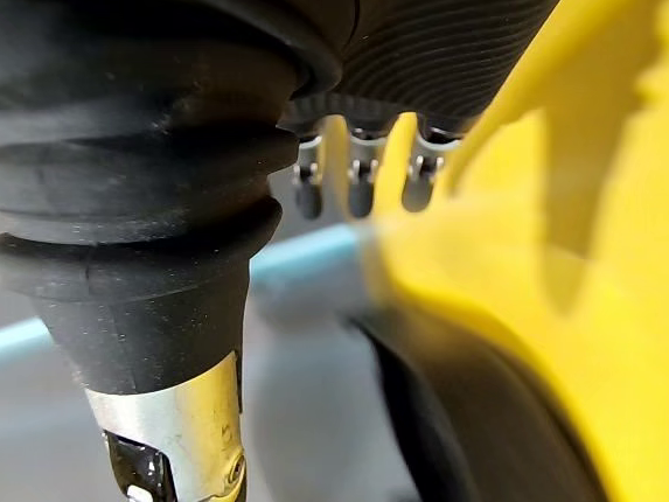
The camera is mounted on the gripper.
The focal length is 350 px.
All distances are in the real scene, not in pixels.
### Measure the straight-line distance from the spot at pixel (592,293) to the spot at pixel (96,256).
Measured in 3D, the distance from the spot at pixel (592,293) to the spot at pixel (96,256) is 21.0 cm.

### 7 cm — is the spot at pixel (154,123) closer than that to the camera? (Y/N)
Y

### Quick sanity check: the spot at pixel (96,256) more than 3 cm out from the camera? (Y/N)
Y

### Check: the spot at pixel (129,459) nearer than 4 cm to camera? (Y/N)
N

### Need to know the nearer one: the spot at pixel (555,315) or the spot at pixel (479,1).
The nearer to the camera, of the spot at pixel (555,315) and the spot at pixel (479,1), is the spot at pixel (479,1).

